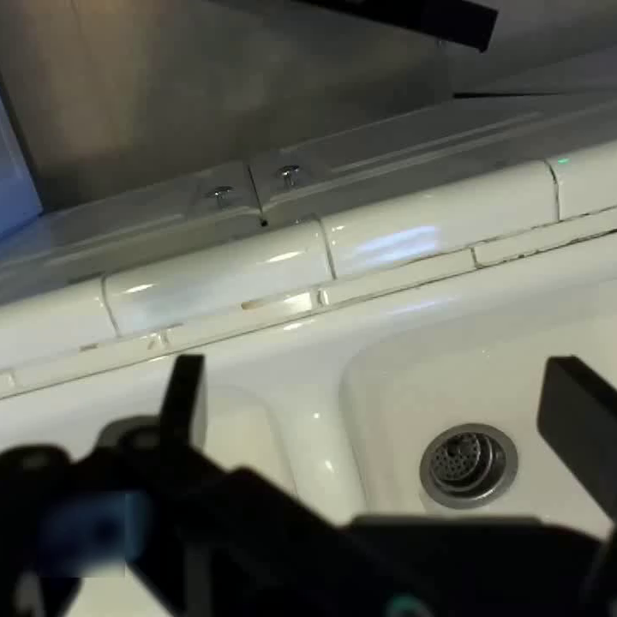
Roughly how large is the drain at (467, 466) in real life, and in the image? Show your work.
True size ≈ 11.3 cm
Opposite edges: (420, 466), (517, 466)
Apparent size = 517 − 420 = 97 px
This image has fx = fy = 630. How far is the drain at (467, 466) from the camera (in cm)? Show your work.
Distance from the camera = focal length × true size / apparent size = 630 × 11.3 / 97 = 73.4 cm
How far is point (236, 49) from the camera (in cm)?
120.9
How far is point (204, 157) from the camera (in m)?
1.281
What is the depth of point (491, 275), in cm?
44.1
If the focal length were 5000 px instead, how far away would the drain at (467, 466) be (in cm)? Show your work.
Distance from the camera = focal length × true size / apparent size = 5000 × 11.3 / 97 = 582.5 cm
